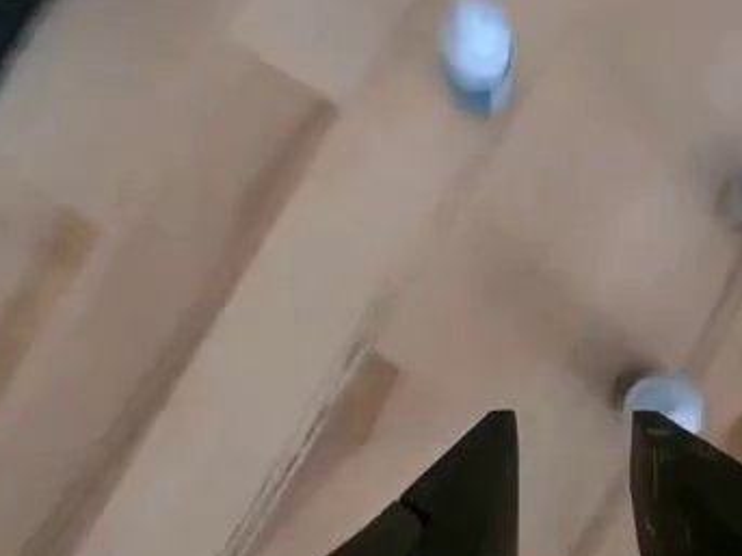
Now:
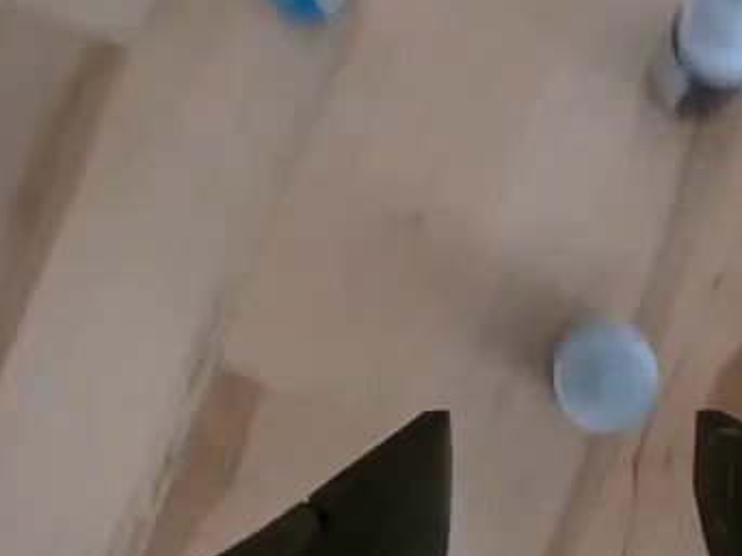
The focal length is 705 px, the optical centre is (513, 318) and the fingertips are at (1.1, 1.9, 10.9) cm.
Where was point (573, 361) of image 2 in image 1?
[636, 395]
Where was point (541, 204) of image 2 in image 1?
[626, 274]
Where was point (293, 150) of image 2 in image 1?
[449, 203]
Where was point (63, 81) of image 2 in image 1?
[292, 126]
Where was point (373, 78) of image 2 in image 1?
[518, 161]
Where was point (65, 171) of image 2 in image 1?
[280, 192]
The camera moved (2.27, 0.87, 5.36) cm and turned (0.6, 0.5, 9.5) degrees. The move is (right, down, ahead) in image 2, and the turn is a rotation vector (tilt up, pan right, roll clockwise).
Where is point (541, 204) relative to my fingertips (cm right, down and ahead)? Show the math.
Same point in image 1: (626, 274)
Lens distortion: small
With the camera's turn undone = (626, 274) rotated by (-0.6, -0.5, -9.5) degrees = (611, 264)
Disparity in x = 611 − 541 = 70 px
Pixels from centre = 611 − 513 = 98 px
Depth = (focal length × move right − pixels from centre × move ahead) ÷ disparity = (705 × 2.27 − 98 × 5.36) ÷ 70 = (1600.35 − 525.28) ÷ 70 = 1075.07 ÷ 70 = 15.4 cm
Right of the camera = (x − centre x) × depth ÷ focal length = (541 − 513) × 15.4 ÷ 705 = 0.6 cm
Down from the camera = (y − centre y) × depth ÷ focal length = (204 − 318) × 15.4 ÷ 705 = -2.5 cm
From the fingertips = (right, down, depth) − fingertips = (0.6, -2.5, 15.4) − (1.1, 1.9, 10.9) = (-0.5, -4.4, 4.5) cm
If I closed now, would that point be between the fingertips? no
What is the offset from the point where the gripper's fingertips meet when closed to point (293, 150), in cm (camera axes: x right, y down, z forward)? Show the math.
Same point in image 1: (449, 203)
Lens distortion: small
With the camera's turn undone = (449, 203) rotated by (-0.6, -0.5, -9.5) degrees = (425, 223)
Disparity in x = 425 − 293 = 132 px
Pixels from centre = 425 − 513 = -88 px
Depth = (focal length × move right − pixels from centre × move ahead) ÷ disparity = (705 × 2.27 − (-88) × 5.36) ÷ 132 = (1600.35 − (-471.68)) ÷ 132 = 2072.03 ÷ 132 = 15.7 cm
Right of the camera = (x − centre x) × depth ÷ focal length = (293 − 513) × 15.7 ÷ 705 = -4.9 cm
Down from the camera = (y − centre y) × depth ÷ focal length = (150 − 318) × 15.7 ÷ 705 = -3.7 cm
From the fingertips = (right, down, depth) − fingertips = (-4.9, -3.7, 15.7) − (1.1, 1.9, 10.9) = (-6.0, -5.6, 4.8) cm
If I closed now, would that point be between the fingertips? no
